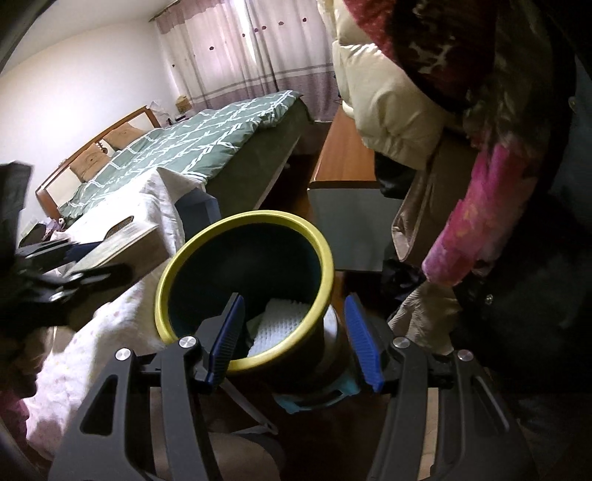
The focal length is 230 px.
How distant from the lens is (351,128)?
82.8 cm

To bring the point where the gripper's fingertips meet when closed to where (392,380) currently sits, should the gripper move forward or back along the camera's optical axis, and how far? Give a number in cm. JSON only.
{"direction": "back", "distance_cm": 7.0}

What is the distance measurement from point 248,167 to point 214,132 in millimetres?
413

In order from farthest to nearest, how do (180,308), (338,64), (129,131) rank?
(129,131), (180,308), (338,64)

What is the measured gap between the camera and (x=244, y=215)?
0.33 metres

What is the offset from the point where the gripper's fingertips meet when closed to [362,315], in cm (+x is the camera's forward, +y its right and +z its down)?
(-3.3, 3.0, -0.4)

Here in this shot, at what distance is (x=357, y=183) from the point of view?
55.5cm

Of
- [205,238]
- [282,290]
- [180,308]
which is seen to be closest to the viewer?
[180,308]

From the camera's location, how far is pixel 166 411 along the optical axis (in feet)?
0.14

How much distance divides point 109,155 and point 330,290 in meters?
2.84

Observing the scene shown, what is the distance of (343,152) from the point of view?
0.68 meters

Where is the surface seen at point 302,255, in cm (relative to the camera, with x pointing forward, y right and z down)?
(31.1, 1.3, 1.8)

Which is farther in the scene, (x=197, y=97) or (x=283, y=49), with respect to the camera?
(x=197, y=97)

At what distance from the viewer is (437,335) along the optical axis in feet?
0.98

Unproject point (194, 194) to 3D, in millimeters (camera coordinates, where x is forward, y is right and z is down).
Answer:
(539, -255, -124)

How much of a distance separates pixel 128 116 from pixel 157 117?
1.675 feet

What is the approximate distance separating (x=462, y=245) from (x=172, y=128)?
2.73 metres

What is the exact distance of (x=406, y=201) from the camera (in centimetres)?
26.2

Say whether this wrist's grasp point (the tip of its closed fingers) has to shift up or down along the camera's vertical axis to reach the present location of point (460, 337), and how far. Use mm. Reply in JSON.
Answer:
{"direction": "down", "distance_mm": 84}

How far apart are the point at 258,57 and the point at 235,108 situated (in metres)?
1.21

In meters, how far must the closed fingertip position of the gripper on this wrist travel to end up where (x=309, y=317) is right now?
0.08

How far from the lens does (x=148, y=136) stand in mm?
2001

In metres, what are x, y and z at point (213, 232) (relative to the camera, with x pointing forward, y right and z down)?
(0.333, -0.122, -0.015)

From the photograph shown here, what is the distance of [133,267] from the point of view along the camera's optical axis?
0.461ft

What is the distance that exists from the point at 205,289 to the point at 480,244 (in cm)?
35.0

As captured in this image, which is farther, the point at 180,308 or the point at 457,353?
the point at 180,308

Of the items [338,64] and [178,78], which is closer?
[338,64]
